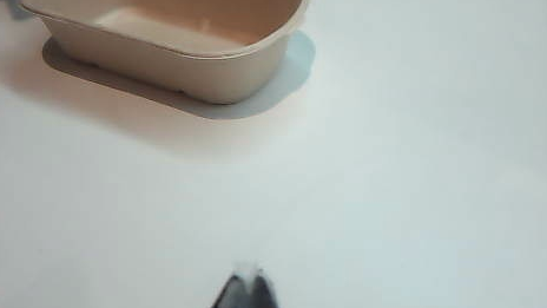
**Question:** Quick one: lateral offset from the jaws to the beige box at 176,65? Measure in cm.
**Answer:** left by 6.2 cm

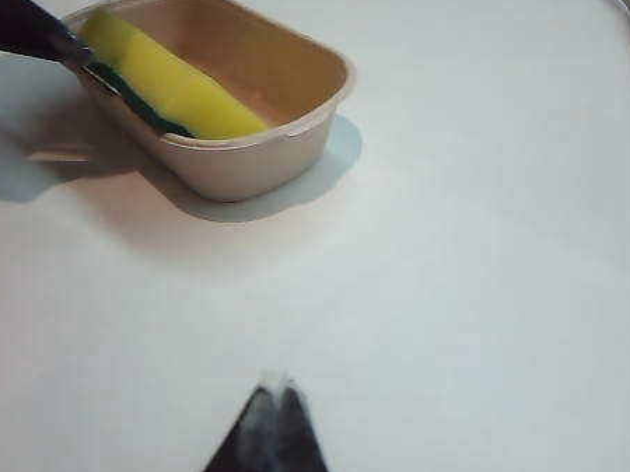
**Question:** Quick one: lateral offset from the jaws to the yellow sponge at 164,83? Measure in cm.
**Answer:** left by 8.2 cm

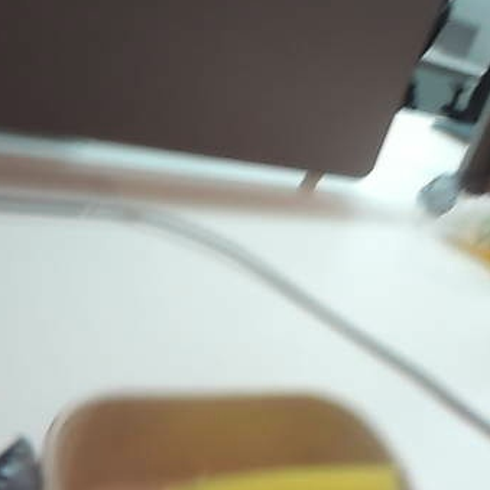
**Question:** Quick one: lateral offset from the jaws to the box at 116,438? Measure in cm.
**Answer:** left by 10.5 cm

